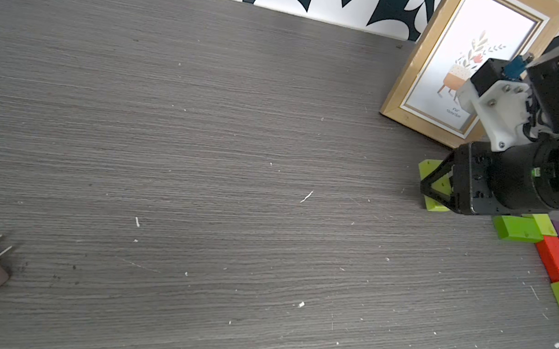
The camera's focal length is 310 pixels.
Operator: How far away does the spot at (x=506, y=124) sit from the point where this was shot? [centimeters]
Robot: 31.3cm.
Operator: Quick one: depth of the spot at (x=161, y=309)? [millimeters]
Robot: 250mm.
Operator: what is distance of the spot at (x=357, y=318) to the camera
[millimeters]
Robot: 303mm.
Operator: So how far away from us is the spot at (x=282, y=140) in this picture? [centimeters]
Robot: 39.3cm.
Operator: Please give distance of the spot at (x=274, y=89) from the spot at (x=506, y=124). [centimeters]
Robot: 26.2cm.
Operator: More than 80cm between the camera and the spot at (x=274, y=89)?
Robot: No.
